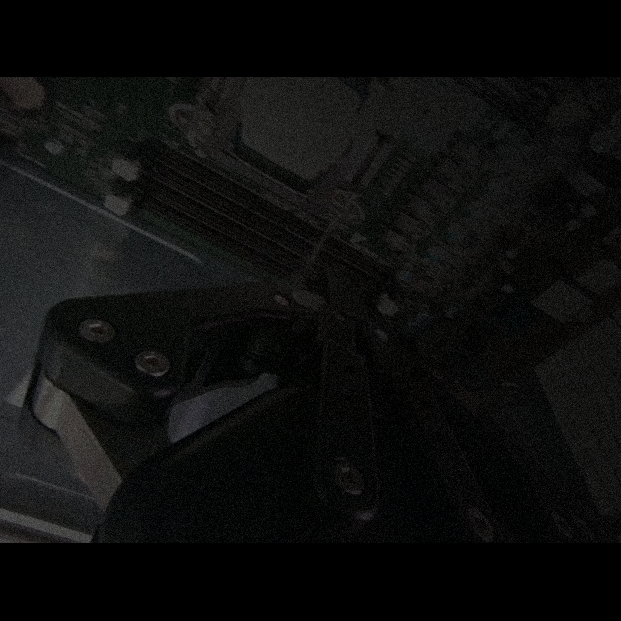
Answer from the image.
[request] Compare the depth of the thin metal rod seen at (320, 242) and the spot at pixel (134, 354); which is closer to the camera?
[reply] The spot at pixel (134, 354).
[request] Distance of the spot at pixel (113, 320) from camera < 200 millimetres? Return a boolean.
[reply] True
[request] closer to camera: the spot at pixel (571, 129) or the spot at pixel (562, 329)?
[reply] The spot at pixel (571, 129).
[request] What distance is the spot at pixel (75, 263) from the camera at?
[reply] 200 millimetres.
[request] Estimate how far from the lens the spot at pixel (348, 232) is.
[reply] 207 millimetres.
